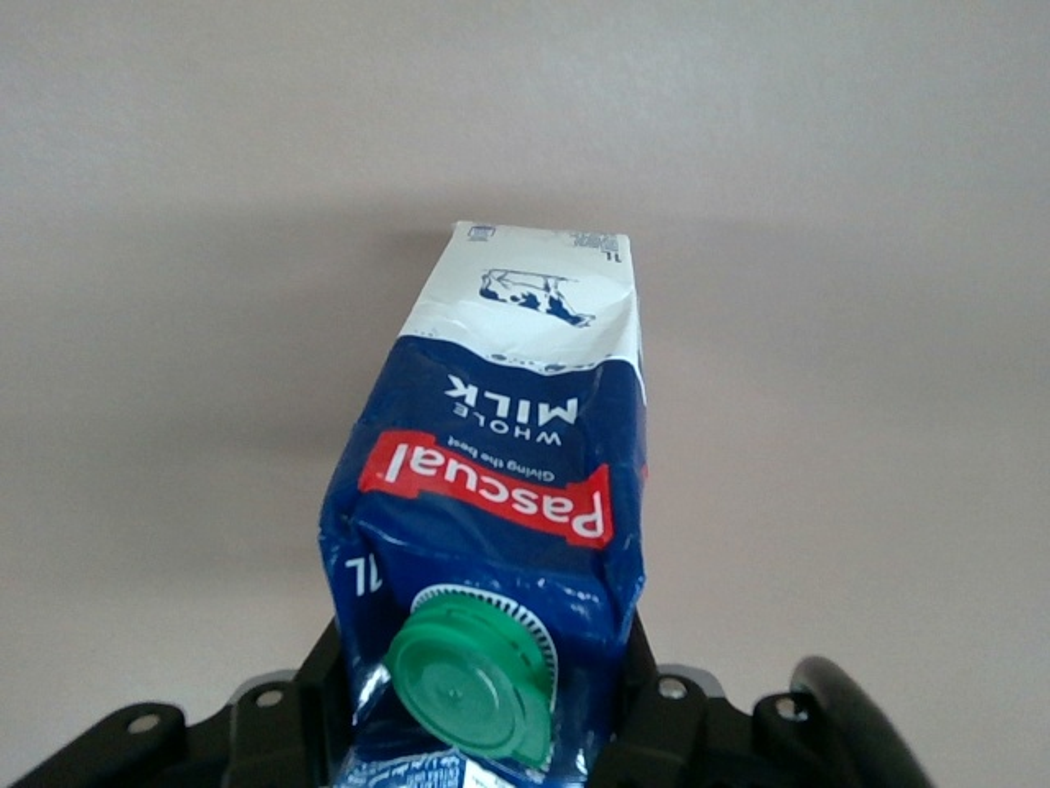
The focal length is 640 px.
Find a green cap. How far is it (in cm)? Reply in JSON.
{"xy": [474, 677], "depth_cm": 10.5}
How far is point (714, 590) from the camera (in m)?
0.492
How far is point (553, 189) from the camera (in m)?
0.384
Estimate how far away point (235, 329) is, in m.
0.419
